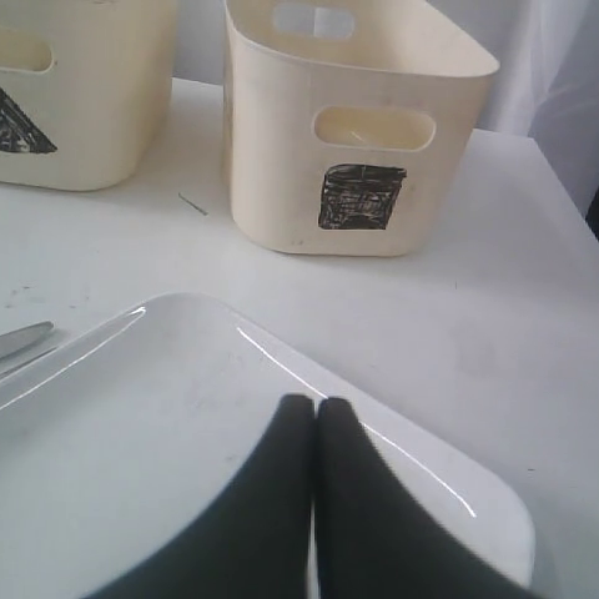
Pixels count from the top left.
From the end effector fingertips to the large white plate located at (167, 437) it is 19 centimeters.
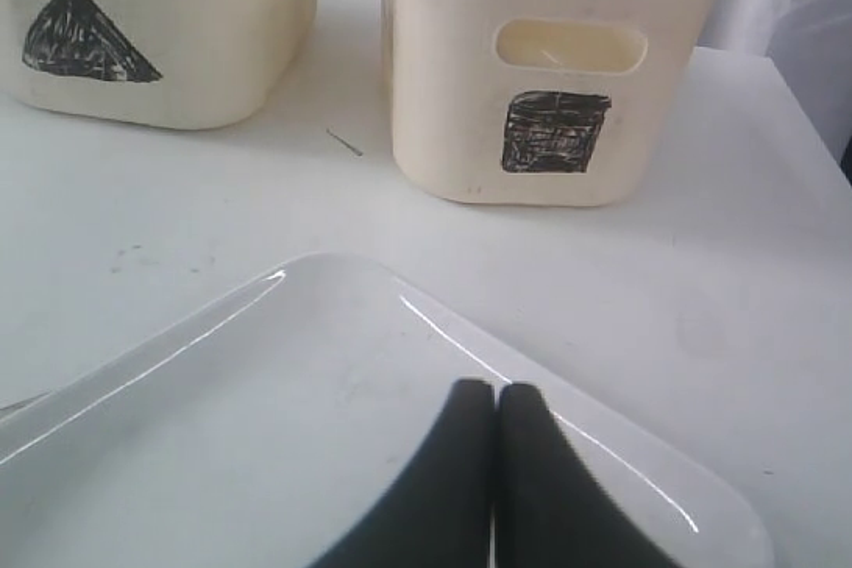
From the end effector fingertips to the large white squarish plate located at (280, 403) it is 20 centimeters.
